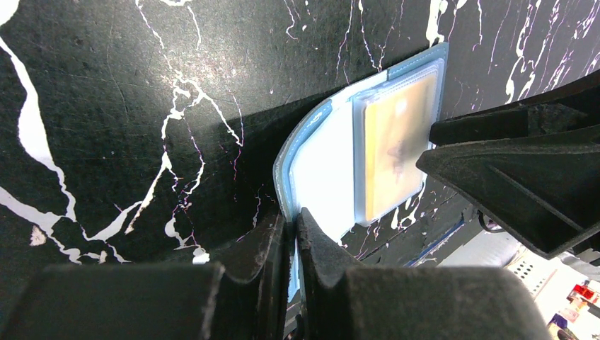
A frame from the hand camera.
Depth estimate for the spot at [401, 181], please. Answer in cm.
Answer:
20.5 cm
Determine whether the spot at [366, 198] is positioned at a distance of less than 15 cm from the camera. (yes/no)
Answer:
no
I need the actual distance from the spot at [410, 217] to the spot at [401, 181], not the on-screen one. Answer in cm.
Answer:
9.1 cm
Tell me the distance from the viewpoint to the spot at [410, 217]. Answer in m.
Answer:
0.281 m
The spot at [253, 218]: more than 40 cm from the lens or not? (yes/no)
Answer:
no
